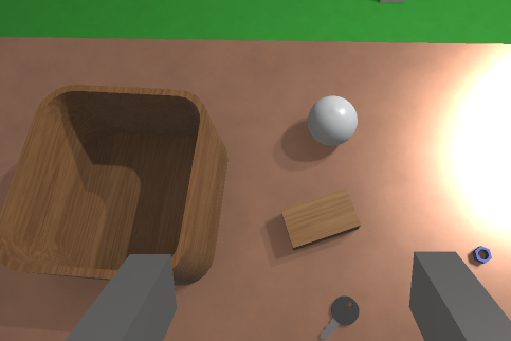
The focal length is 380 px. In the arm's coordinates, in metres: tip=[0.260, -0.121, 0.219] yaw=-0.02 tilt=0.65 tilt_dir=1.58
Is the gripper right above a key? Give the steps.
Key: at (341, 315)
Going straight down, the gripper lands at: (298, 291)
Offset right in the picture: about 0.035 m
Offset up in the picture: about -0.019 m
Picture right, in the arm's axes = (cos(yaw), sin(yaw)) = (cos(-0.02), sin(-0.02)) = (1.000, -0.020)
Picture up, in the arm's axes = (-sin(yaw), cos(yaw)) = (0.020, 1.000)
Move = offset right * picture right + offset up * picture up = 0.035 * (1.000, -0.020) + (-0.019) * (0.020, 1.000) = (0.035, -0.020) m
Goal = tip + move = (0.260, -0.121) + (0.035, -0.020) = (0.295, -0.141) m
Distance to move = sqrt(0.035^2 + (-0.020)^2) = 0.040 m
Lined up (within 0.02 m)? 0.040 >= 0.02, so no
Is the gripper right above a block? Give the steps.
Block: at (320, 218)
Going straight down, the gripper lands at: (298, 291)
Offset right in the picture: about 0.020 m
Offset up in the picture: about 0.059 m
Picture right, in the arm's axes = (cos(yaw), sin(yaw)) = (cos(-0.02), sin(-0.02)) = (1.000, -0.020)
Picture up, in the arm's axes = (-sin(yaw), cos(yaw)) = (0.020, 1.000)
Move = offset right * picture right + offset up * picture up = 0.020 * (1.000, -0.020) + 0.059 * (0.020, 1.000) = (0.021, 0.059) m
Goal = tip + move = (0.260, -0.121) + (0.021, 0.059) = (0.281, -0.062) m
Distance to move = sqrt(0.021^2 + 0.059^2) = 0.063 m
Lined up (within 0.02 m)? 0.063 >= 0.02, so no
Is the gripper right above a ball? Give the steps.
Ball: at (332, 121)
Going straight down, the gripper lands at: (298, 291)
Offset right in the picture: about 0.033 m
Offset up in the picture: about 0.143 m
Picture right, in the arm's axes = (cos(yaw), sin(yaw)) = (cos(-0.02), sin(-0.02)) = (1.000, -0.020)
Picture up, in the arm's axes = (-sin(yaw), cos(yaw)) = (0.020, 1.000)
Move = offset right * picture right + offset up * picture up = 0.033 * (1.000, -0.020) + 0.143 * (0.020, 1.000) = (0.036, 0.142) m
Goal = tip + move = (0.260, -0.121) + (0.036, 0.142) = (0.296, 0.021) m
Distance to move = sqrt(0.036^2 + 0.142^2) = 0.146 m
Lined up (within 0.02 m)? 0.146 >= 0.02, so no
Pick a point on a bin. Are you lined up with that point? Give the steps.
Bin: at (114, 184)
Going straight down, the gripper lands at: (298, 291)
Offset right in the picture: about -0.178 m
Offset up in the picture: about 0.098 m
Picture right, in the arm's axes = (cos(yaw), sin(yaw)) = (cos(-0.02), sin(-0.02)) = (1.000, -0.020)
Picture up, in the arm's axes = (-sin(yaw), cos(yaw)) = (0.020, 1.000)
Move = offset right * picture right + offset up * picture up = -0.178 * (1.000, -0.020) + 0.098 * (0.020, 1.000) = (-0.176, 0.102) m
Goal = tip + move = (0.260, -0.121) + (-0.176, 0.102) = (0.084, -0.019) m
Distance to move = sqrt((-0.176)^2 + 0.102^2) = 0.203 m
Lined up (within 0.02 m)? 0.203 >= 0.02, so no
